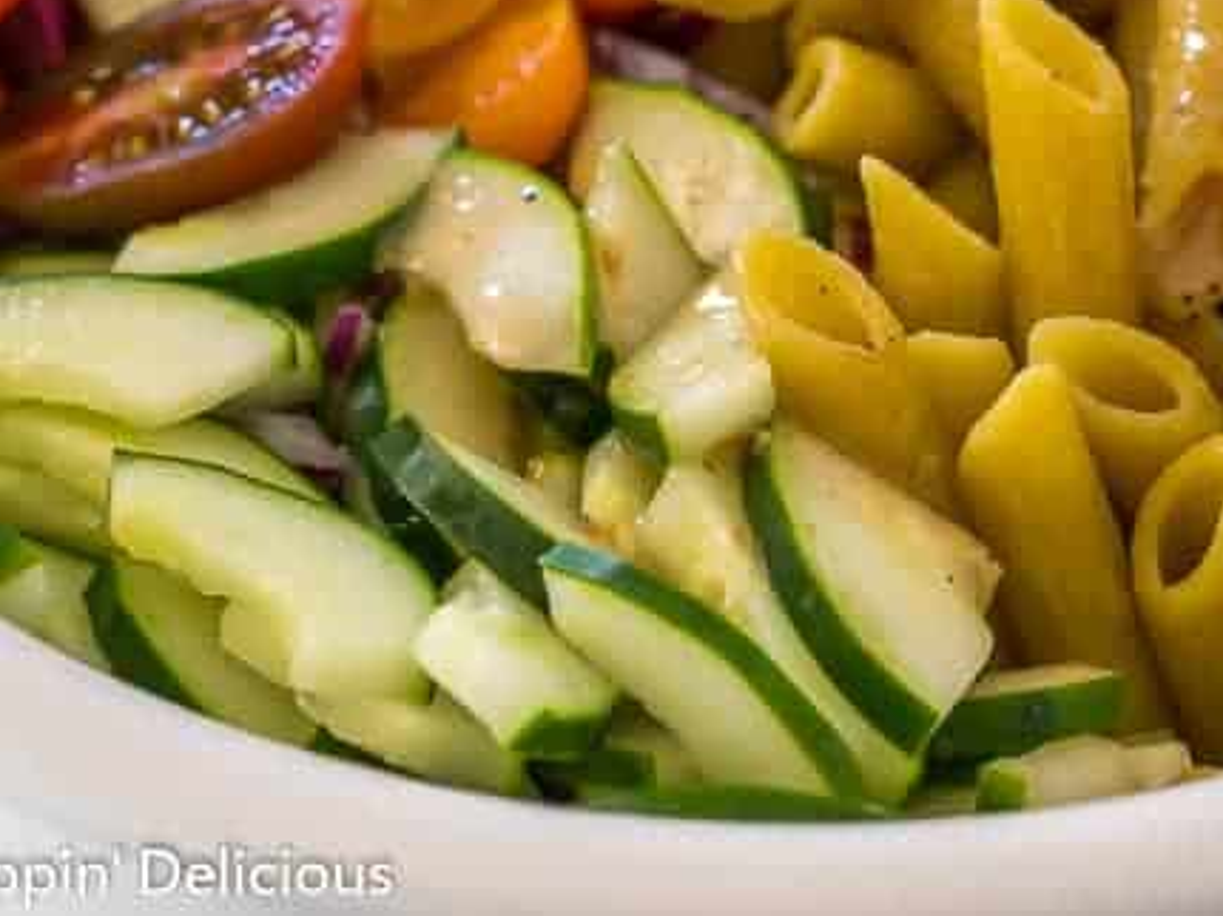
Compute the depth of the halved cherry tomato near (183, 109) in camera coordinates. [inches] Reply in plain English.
13.7 in, roughly.

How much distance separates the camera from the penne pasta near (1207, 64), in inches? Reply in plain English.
Depth: 13.4 in.

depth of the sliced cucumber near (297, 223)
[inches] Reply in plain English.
About 13.2 in from the camera.

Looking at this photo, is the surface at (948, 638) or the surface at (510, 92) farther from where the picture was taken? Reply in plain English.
The surface at (510, 92) is further away.

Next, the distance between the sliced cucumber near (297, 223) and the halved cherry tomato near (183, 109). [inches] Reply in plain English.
They're about 0.7 in apart.

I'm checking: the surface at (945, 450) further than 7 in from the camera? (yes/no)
Yes

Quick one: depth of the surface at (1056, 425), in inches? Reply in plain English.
I'd estimate 12.2 in.

